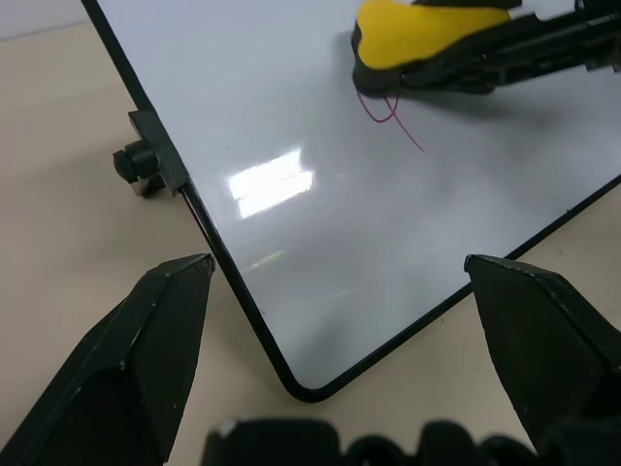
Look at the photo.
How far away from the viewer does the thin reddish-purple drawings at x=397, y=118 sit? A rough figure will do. 18 centimetres.
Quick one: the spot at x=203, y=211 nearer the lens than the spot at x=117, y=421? No.
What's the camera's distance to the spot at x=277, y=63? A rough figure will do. 16 centimetres.
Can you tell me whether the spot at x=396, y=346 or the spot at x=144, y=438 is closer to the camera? The spot at x=144, y=438.
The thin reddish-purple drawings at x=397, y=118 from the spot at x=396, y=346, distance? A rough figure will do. 10 centimetres.
